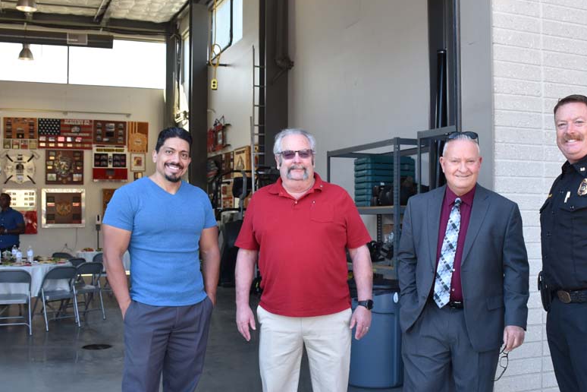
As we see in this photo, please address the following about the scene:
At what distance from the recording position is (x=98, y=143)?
1606 centimetres

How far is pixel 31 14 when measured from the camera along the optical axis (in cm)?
1599

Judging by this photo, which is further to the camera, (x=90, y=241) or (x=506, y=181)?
(x=90, y=241)

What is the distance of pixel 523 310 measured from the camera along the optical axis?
10.1 feet

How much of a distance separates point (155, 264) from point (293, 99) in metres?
8.21

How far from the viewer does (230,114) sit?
13.3 m

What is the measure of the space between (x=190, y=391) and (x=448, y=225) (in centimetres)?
150

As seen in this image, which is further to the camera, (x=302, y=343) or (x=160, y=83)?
(x=160, y=83)

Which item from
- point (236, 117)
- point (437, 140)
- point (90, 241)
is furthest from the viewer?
point (90, 241)

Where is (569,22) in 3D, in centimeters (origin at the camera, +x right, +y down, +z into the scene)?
(176, -111, 435)

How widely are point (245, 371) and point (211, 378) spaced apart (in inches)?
14.3

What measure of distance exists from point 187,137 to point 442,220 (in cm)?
129

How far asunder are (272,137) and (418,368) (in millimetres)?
8075

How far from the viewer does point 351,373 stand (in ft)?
17.3

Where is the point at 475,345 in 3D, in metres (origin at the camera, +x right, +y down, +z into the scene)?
(0.82, 0.67, 3.05)

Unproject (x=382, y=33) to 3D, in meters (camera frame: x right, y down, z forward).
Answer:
(1.08, -1.97, 8.30)

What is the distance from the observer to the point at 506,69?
161 inches

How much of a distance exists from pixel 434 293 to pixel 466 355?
1.02 ft

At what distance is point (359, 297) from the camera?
11.0ft

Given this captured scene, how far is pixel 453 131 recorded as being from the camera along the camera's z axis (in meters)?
4.38

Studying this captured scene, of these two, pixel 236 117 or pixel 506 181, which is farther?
pixel 236 117

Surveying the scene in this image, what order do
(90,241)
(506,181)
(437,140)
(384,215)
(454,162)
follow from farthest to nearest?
(90,241)
(384,215)
(437,140)
(506,181)
(454,162)

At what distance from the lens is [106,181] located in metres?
16.0
